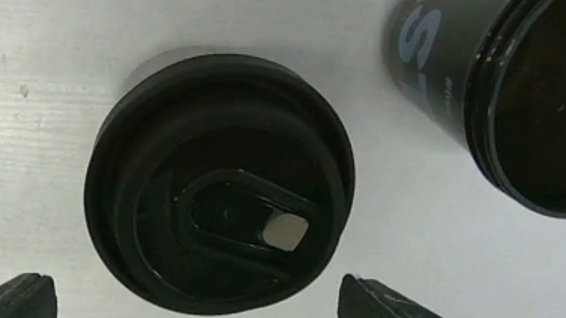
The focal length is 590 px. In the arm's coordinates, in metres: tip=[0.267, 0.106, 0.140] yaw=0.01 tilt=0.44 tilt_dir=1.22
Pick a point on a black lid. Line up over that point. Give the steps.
Black lid: pixel (219, 185)
Where the gripper would land: (172, 204)
Offset right in the picture ~ 0.015 m
Offset up in the picture ~ 0.005 m
Picture right, in the arm's axes = (cos(yaw), sin(yaw)) = (cos(0.01), sin(0.01)) = (1.000, 0.010)
Picture up, in the arm's axes = (-sin(yaw), cos(yaw)) = (-0.010, 1.000)
Move = offset right * picture right + offset up * picture up = 0.015 * (1.000, 0.010) + 0.005 * (-0.010, 1.000) = (0.015, 0.005) m
Target = tip + move = (0.267, 0.106) + (0.015, 0.005) = (0.282, 0.111) m
Distance to move = sqrt(0.015**2 + 0.005**2) = 0.016 m
Already lined up (within 0.02 m)? 0.016 < 0.02, so yes
